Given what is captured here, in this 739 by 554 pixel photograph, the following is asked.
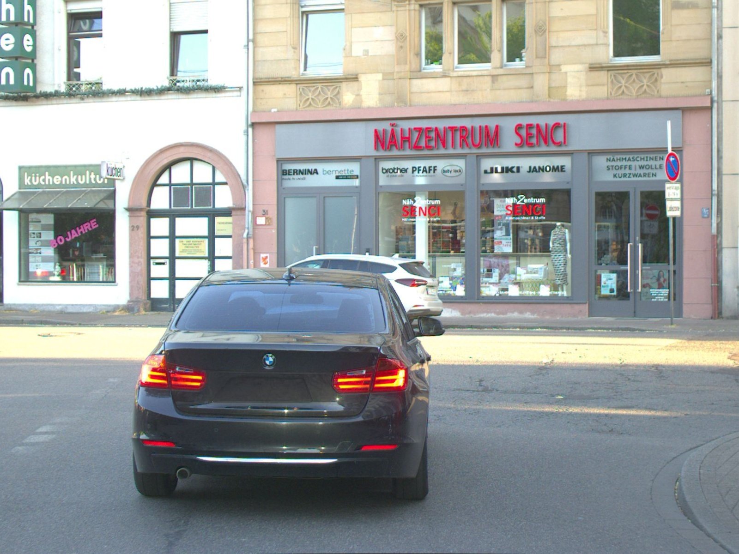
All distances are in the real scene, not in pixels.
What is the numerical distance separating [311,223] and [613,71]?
25.3ft

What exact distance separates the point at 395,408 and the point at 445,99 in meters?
26.7

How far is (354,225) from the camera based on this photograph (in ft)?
118

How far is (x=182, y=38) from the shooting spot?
123ft

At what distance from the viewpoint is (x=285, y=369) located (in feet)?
28.7

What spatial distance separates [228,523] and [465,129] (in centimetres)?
2621

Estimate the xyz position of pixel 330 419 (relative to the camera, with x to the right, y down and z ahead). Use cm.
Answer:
(-22, 78, 878)

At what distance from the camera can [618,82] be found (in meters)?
33.7

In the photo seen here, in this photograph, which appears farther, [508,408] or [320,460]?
[508,408]

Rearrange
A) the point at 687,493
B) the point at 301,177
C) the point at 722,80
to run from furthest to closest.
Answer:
the point at 301,177 > the point at 722,80 > the point at 687,493

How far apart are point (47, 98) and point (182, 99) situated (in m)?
3.62

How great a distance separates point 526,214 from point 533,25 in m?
7.68

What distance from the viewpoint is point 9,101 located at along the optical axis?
39.0 metres

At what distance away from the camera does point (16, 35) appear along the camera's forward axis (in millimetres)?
37788

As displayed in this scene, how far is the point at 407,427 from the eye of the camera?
8777 mm

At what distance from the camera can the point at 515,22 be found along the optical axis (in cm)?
3453

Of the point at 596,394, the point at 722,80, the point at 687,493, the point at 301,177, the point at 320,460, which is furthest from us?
the point at 301,177

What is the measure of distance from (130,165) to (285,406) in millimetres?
29385

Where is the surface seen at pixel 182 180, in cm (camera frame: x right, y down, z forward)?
(-444, -228, 3768)

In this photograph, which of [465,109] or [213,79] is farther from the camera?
[213,79]

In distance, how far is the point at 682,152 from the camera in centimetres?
3088

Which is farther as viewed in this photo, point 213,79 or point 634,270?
point 213,79

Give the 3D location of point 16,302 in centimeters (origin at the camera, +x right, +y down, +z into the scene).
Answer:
(-876, 62, 3939)
